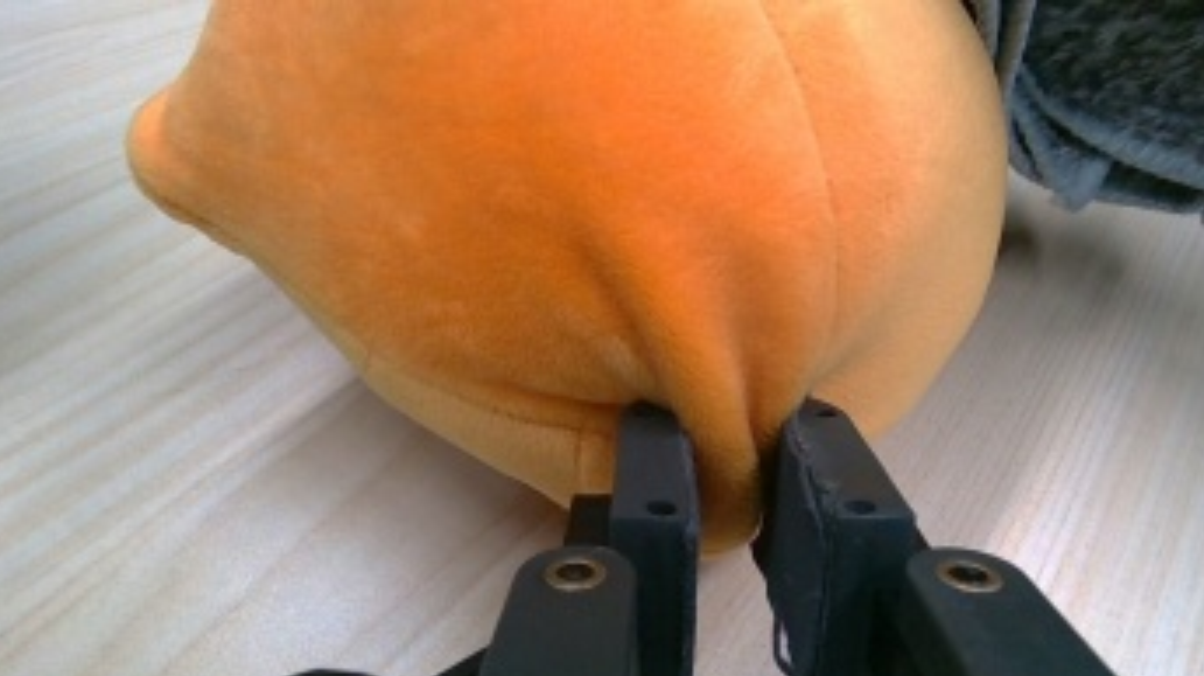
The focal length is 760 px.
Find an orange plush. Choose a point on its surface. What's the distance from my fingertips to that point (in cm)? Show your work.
Where the fingertips would meet: pixel (726, 470), depth ≈ 11.4 cm
Orange plush: pixel (621, 211), depth ≈ 9.4 cm
Ahead = object depth − fingertip depth = 9.4 − 11.4 = -2.0 cm
Right of the fingertips ≈ -1.5 cm
Down from the fingertips ≈ -3.3 cm
Straight-line distance = √(ahead² + right² + down²) = √((-2.0)² + (-1.5)² + (-3.3)²) = 4.1 cm
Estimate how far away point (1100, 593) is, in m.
0.15
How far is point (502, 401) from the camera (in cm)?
10.3
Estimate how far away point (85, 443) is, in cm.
14.4
